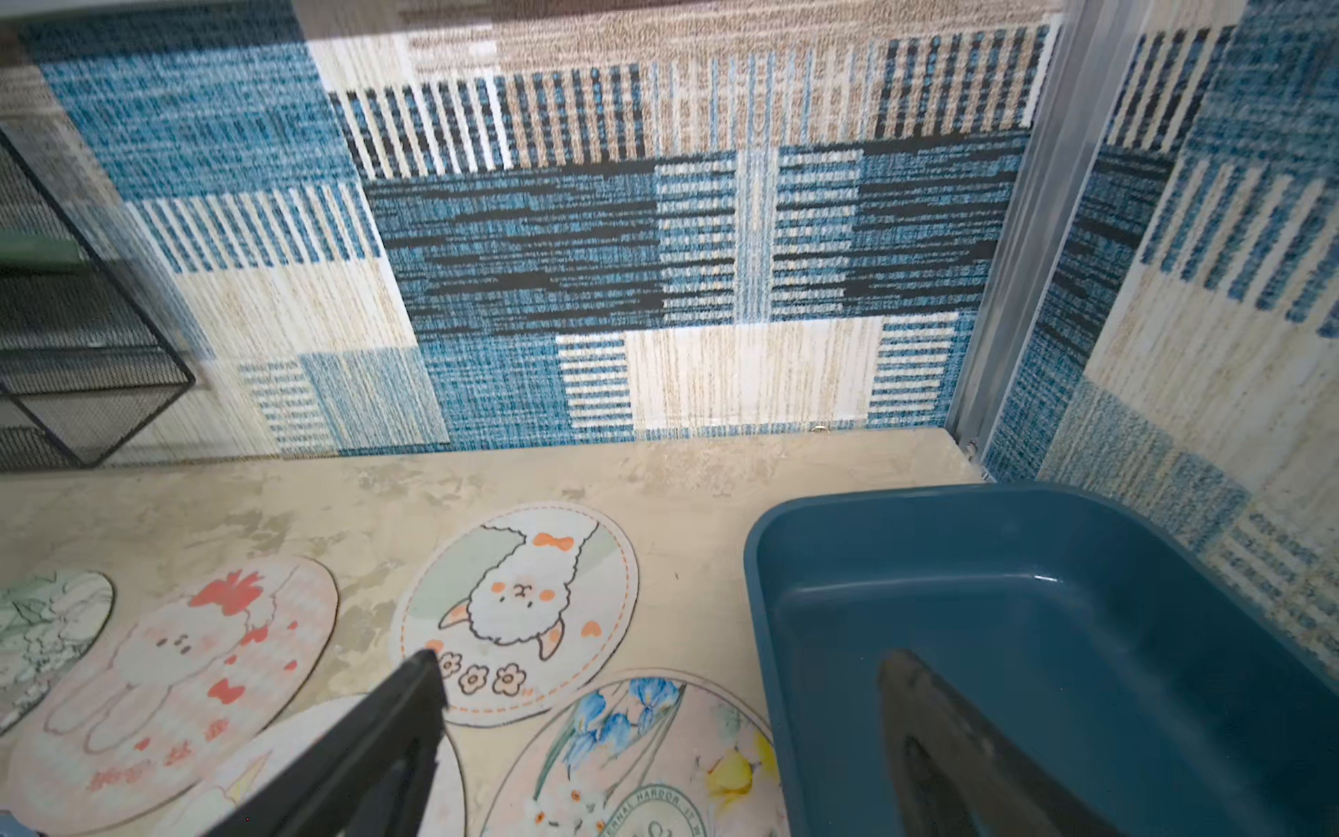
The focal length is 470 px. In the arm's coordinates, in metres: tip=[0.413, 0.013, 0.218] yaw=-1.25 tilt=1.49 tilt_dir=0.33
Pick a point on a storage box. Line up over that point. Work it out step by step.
Storage box: pixel (1050, 622)
Going straight down, the gripper lands: below the picture
Offset right in the picture ≈ 0.242 m
Offset up in the picture ≈ 0.146 m
Picture right, in the arm's axes = (cos(yaw), sin(yaw)) = (cos(-1.25), sin(-1.25)) = (0.315, -0.949)
Picture up, in the arm's axes = (-sin(yaw), cos(yaw)) = (0.949, 0.315)
Move = offset right * picture right + offset up * picture up = 0.242 * (0.315, -0.949) + 0.146 * (0.949, 0.315) = (0.215, -0.184) m
Goal = tip + move = (0.413, 0.013) + (0.215, -0.184) = (0.628, -0.171) m
Distance to move = sqrt(0.215^2 + (-0.184)^2) = 0.283 m
Lined up before the move (within 0.02 m)? 0.283 >= 0.02, so no
